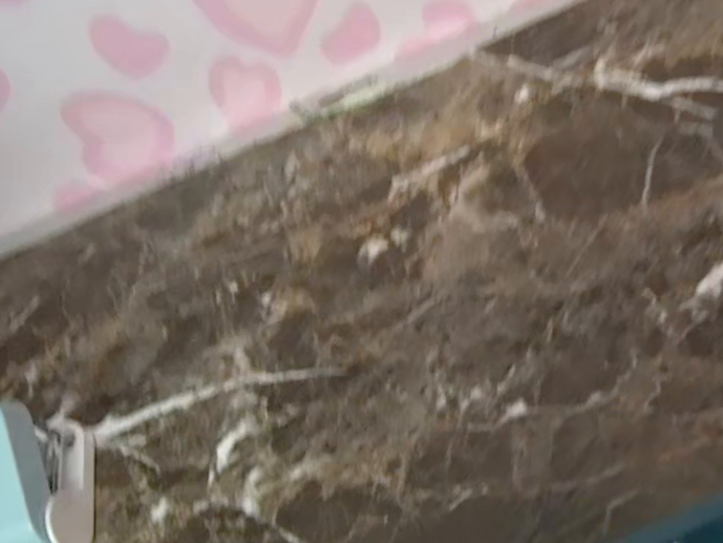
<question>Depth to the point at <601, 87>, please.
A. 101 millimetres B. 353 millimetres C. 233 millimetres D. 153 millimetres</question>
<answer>B</answer>
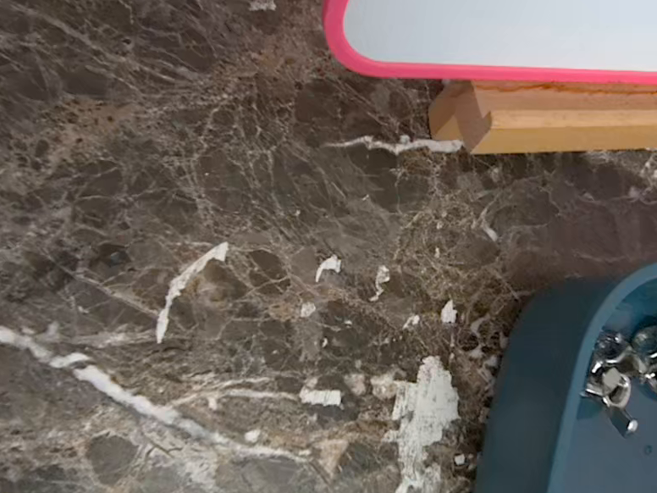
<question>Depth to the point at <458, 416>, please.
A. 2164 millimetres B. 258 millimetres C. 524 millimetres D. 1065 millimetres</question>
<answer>B</answer>
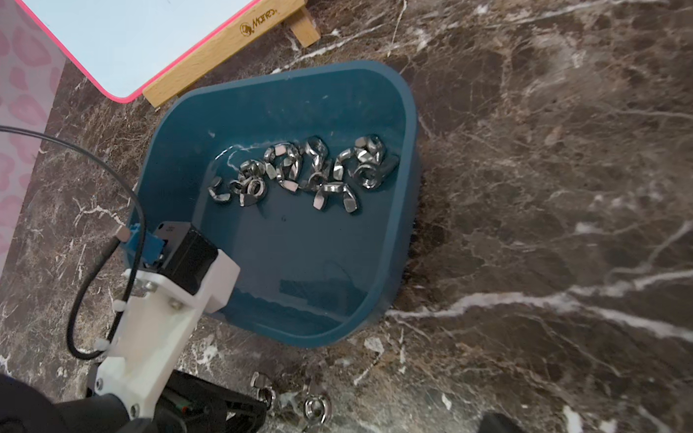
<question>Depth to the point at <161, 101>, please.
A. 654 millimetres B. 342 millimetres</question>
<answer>B</answer>
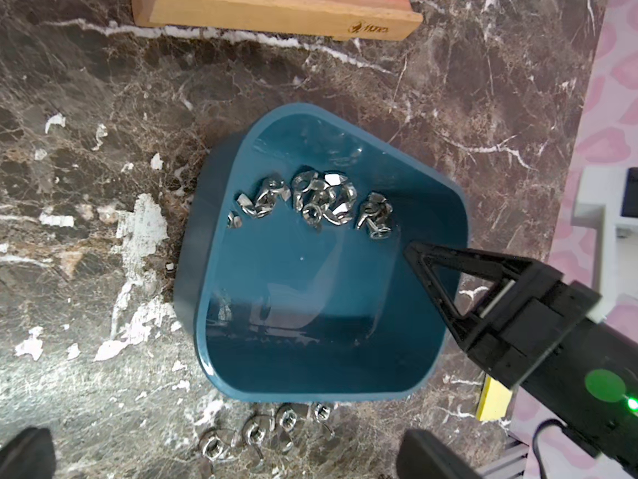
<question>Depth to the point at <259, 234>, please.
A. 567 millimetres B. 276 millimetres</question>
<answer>B</answer>
